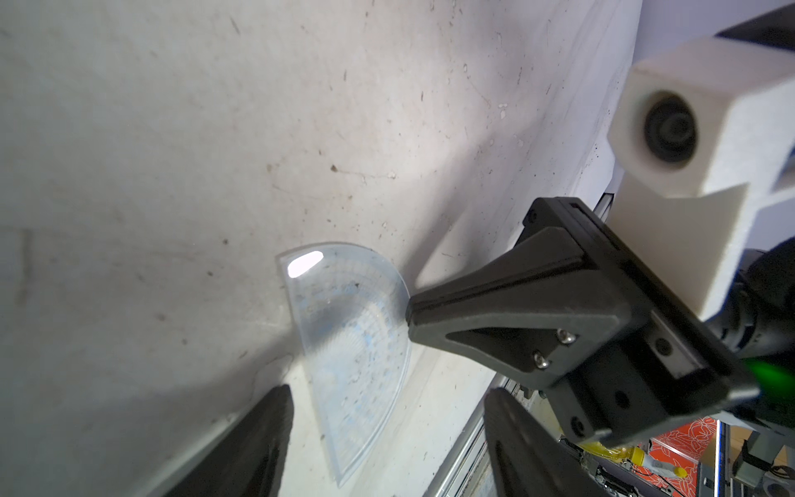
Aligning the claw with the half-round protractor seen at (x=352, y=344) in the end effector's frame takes 0.016 m left and 0.001 m up.
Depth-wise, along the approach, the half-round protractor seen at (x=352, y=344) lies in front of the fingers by 0.024 m.
